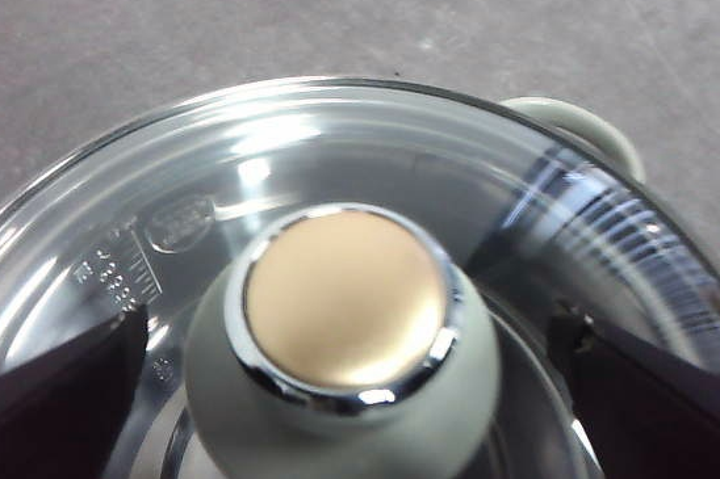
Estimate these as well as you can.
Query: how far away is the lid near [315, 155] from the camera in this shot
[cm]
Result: 23.3 cm.
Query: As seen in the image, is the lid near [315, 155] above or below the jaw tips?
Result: Above.
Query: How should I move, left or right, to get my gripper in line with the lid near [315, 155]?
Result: Left.
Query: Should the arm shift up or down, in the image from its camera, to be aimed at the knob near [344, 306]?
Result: Up.
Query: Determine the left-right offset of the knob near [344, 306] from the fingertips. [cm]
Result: Left: 0.1 cm.
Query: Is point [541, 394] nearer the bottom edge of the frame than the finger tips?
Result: Yes.
